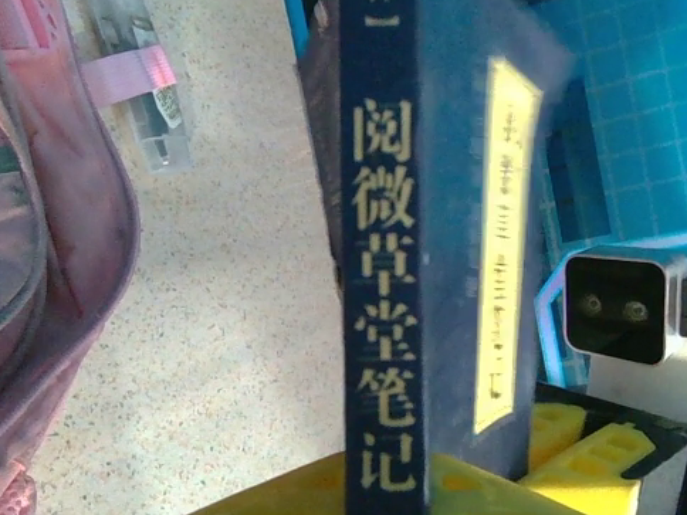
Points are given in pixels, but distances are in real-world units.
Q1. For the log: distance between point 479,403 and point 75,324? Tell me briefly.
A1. Straight-line distance, point 479,403 to point 75,324: 16.6 centimetres.

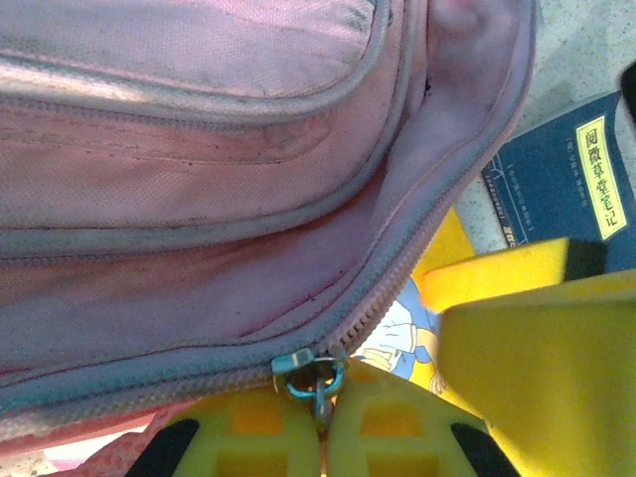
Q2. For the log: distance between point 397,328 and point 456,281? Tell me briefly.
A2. Straight-line distance, point 397,328 to point 456,281: 5.1 centimetres.

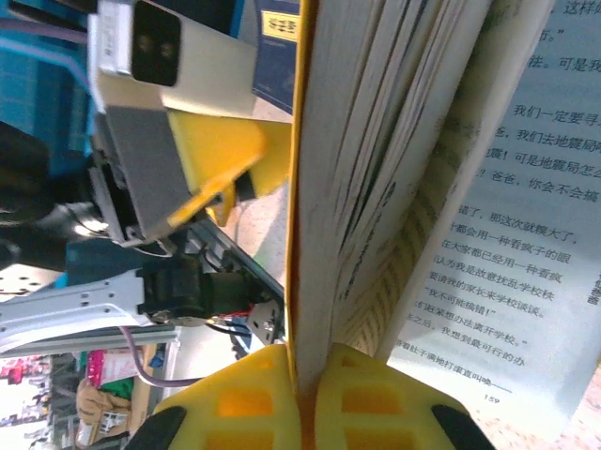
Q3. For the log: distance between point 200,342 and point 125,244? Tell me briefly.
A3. Straight-line distance, point 200,342 to point 125,244: 58.7 centimetres.

